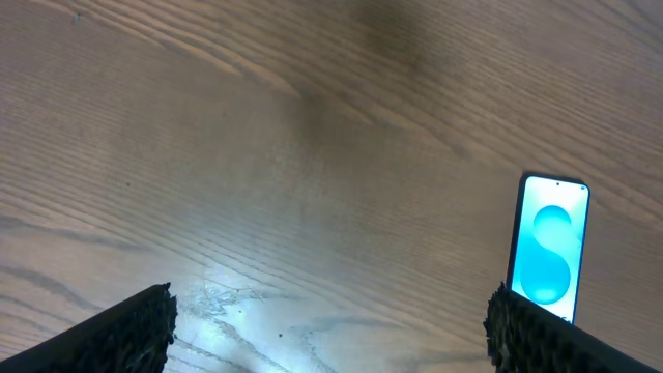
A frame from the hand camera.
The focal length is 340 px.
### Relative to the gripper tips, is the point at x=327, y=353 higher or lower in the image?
lower

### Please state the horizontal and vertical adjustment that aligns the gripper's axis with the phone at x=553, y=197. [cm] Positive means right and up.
(22.7, -8.9)

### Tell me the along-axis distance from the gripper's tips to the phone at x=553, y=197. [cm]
23.5

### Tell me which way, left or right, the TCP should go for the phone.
right

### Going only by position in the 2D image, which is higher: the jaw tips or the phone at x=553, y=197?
the phone at x=553, y=197

